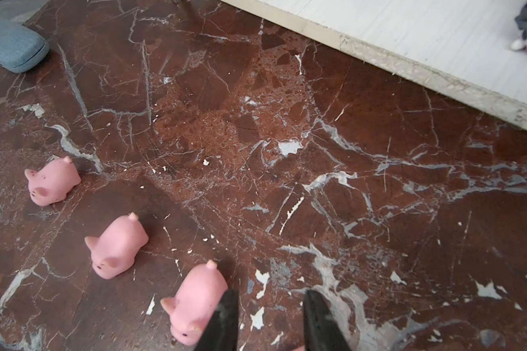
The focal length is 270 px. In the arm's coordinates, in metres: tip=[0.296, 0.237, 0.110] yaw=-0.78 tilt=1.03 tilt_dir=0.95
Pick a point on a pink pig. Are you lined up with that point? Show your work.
Pink pig: pixel (52, 182)
Going straight down, the gripper lands at: (302, 312)
Offset right in the picture ≈ -0.226 m
Offset up in the picture ≈ 0.102 m
Picture right, in the arm's axes = (cos(yaw), sin(yaw)) = (cos(-0.78), sin(-0.78)) = (0.711, -0.703)
Picture up, in the arm's axes = (-sin(yaw), cos(yaw)) = (0.703, 0.711)
Move = offset right * picture right + offset up * picture up = -0.226 * (0.711, -0.703) + 0.102 * (0.703, 0.711) = (-0.089, 0.231) m
Goal = tip + move = (0.296, 0.237) + (-0.089, 0.231) = (0.207, 0.468) m
Length of the move = sqrt((-0.089)^2 + 0.231^2) = 0.248 m
Lined up (within 0.02 m)? 0.248 >= 0.02, so no
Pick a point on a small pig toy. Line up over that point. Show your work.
Small pig toy: pixel (190, 307)
Going straight down, the gripper lands at: (302, 312)
Offset right in the picture ≈ -0.068 m
Offset up in the picture ≈ 0.003 m
Picture right, in the arm's axes = (cos(yaw), sin(yaw)) = (cos(-0.78), sin(-0.78)) = (0.711, -0.703)
Picture up, in the arm's axes = (-sin(yaw), cos(yaw)) = (0.703, 0.711)
Move = offset right * picture right + offset up * picture up = -0.068 * (0.711, -0.703) + 0.003 * (0.703, 0.711) = (-0.046, 0.050) m
Goal = tip + move = (0.296, 0.237) + (-0.046, 0.050) = (0.250, 0.287) m
Length of the move = sqrt((-0.046)^2 + 0.050^2) = 0.068 m
Lined up to begin with (within 0.02 m)? 0.068 >= 0.02, so no
